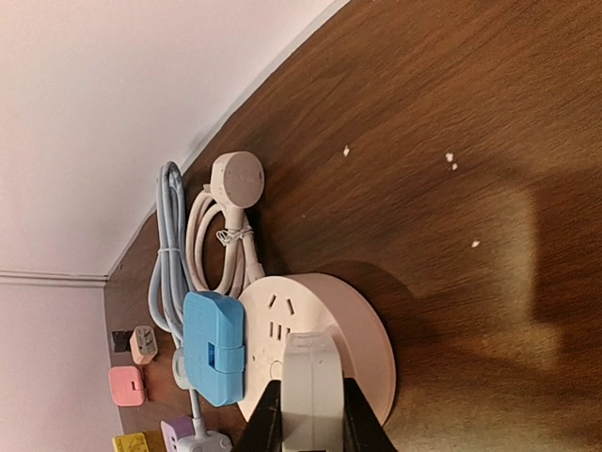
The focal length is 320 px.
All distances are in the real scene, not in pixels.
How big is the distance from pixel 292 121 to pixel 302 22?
90mm

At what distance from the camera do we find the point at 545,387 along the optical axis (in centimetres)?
8.4

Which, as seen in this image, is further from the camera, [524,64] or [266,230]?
[266,230]

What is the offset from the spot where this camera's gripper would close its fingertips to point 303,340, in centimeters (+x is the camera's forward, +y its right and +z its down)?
(1.2, -0.2, -1.5)

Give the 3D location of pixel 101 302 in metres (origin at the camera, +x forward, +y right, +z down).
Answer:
(0.744, -0.568, 0.218)

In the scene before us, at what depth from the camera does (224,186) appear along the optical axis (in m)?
0.194

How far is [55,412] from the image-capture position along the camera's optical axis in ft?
1.795

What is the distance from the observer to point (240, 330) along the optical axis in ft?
0.536

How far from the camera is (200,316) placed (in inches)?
6.90

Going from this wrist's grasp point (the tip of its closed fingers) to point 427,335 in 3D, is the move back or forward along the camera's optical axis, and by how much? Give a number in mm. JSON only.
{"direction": "forward", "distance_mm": 32}

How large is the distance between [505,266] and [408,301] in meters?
0.046

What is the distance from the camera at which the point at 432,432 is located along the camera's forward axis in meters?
0.114

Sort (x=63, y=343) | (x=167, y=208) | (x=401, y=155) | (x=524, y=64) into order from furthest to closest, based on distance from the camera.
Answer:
(x=63, y=343)
(x=167, y=208)
(x=401, y=155)
(x=524, y=64)

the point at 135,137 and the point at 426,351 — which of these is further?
the point at 135,137

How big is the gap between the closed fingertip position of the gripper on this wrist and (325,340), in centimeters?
1.9

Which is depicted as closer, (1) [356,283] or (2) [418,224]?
(2) [418,224]

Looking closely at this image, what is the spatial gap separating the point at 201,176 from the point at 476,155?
24.6 cm

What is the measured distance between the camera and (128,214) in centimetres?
44.6

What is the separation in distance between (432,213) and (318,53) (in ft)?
0.430

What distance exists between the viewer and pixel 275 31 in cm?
21.9

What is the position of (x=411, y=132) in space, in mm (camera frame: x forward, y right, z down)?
(138, 49, -42)

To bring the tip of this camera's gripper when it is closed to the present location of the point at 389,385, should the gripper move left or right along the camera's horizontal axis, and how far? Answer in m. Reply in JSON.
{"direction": "right", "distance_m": 0.036}

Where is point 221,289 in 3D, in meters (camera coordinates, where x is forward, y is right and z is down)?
(0.214, -0.058, 0.045)

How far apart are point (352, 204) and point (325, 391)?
0.101 meters

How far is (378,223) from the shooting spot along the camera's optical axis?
0.487 ft

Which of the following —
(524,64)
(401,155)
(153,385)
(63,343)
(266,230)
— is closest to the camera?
(524,64)

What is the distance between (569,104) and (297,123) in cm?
15.4
